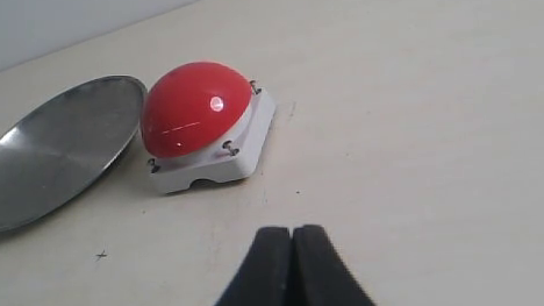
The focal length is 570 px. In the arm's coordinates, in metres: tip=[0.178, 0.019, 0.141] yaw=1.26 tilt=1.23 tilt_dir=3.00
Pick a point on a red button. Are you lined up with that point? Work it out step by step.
Red button: at (195, 109)
Where the gripper would land if it went straight down: below the image
Offset right in the image ≈ -0.125 m
Offset up in the image ≈ 0.235 m
Image right, in the arm's axes = (cos(yaw), sin(yaw)) = (cos(1.26), sin(1.26)) = (0.306, 0.952)
Image up, in the arm's axes = (-sin(yaw), cos(yaw)) = (-0.952, 0.306)
Move = offset right × image right + offset up × image up = -0.125 × (0.306, 0.952) + 0.235 × (-0.952, 0.306) = (-0.262, -0.047) m
Goal = tip + move = (0.178, 0.019) + (-0.262, -0.047) = (-0.084, -0.028) m
Distance to move = √((-0.262)² + (-0.047)²) = 0.266 m
Lined up (within 0.02 m)? 0.266 ≥ 0.02, so no
